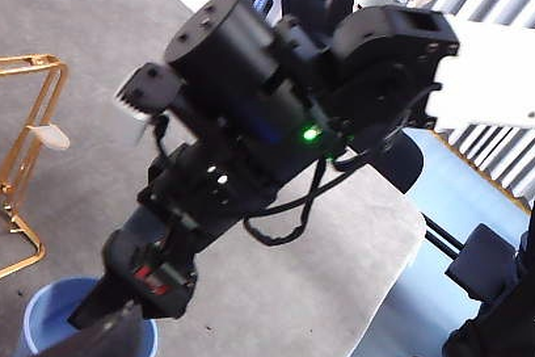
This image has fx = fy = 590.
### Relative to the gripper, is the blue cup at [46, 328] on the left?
Yes

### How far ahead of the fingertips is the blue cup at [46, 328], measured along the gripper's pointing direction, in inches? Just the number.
9.3

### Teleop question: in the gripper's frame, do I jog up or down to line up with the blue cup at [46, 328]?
down

